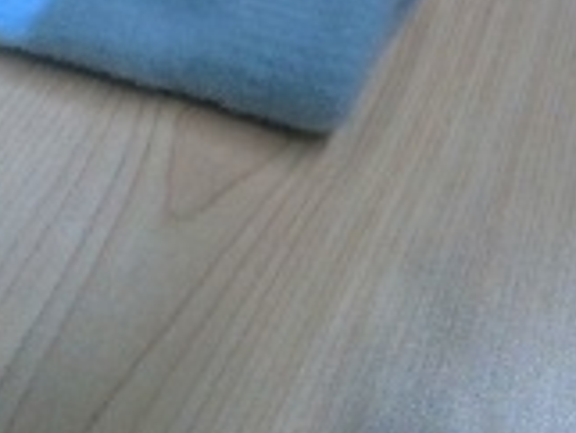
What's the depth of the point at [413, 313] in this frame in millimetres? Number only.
139

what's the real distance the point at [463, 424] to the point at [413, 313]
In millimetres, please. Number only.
19

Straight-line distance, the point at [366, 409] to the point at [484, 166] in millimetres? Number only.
58

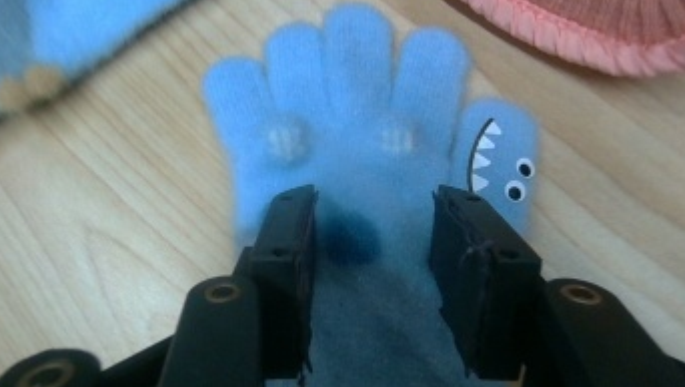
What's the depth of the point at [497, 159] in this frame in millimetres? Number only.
118

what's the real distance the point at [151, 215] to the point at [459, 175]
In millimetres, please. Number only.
83

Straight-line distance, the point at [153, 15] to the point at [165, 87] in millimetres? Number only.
23

